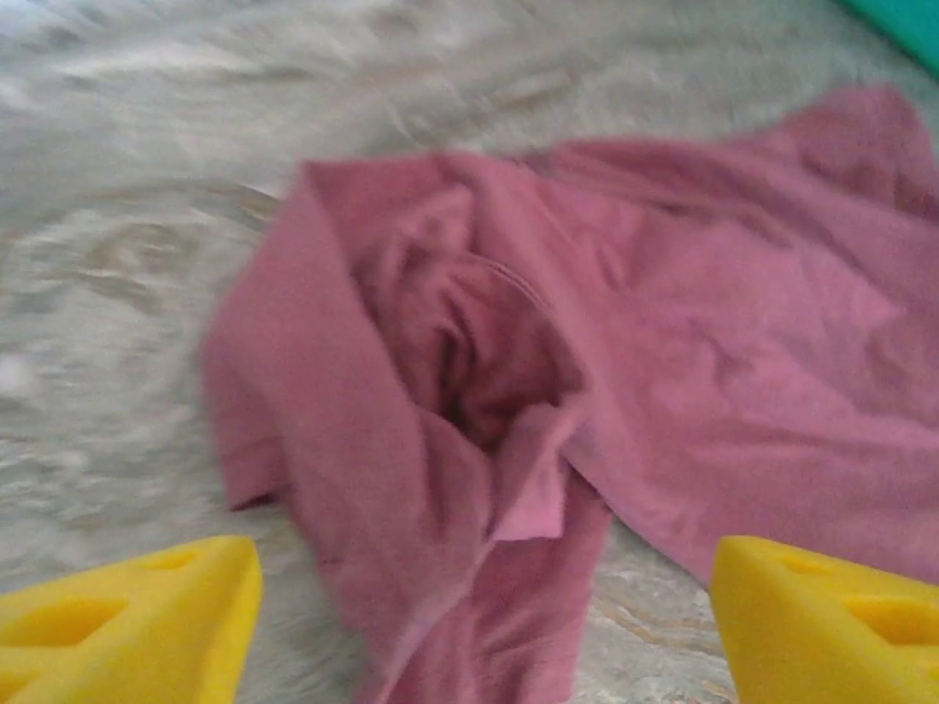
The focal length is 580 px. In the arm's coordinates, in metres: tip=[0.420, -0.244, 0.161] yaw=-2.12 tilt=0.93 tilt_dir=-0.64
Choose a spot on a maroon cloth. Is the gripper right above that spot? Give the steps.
Maroon cloth: pixel (693, 326)
Where the gripper would land: (438, 615)
Offset right in the picture ≈ 0.106 m
Offset up in the picture ≈ 0.116 m
Picture right, in the arm's axes = (cos(yaw), sin(yaw)) = (cos(-2.12), sin(-2.12)) = (-0.522, -0.853)
Picture up, in the arm's axes = (-sin(yaw), cos(yaw)) = (0.853, -0.522)
Move = offset right × picture right + offset up × picture up = 0.106 × (-0.522, -0.853) + 0.116 × (0.853, -0.522) = (0.044, -0.151) m
Goal = tip + move = (0.420, -0.244) + (0.044, -0.151) = (0.464, -0.395) m
Length of the move = √(0.044² + (-0.151)²) = 0.157 m
Lined up (within 0.02 m)? 0.157 ≥ 0.02, so no
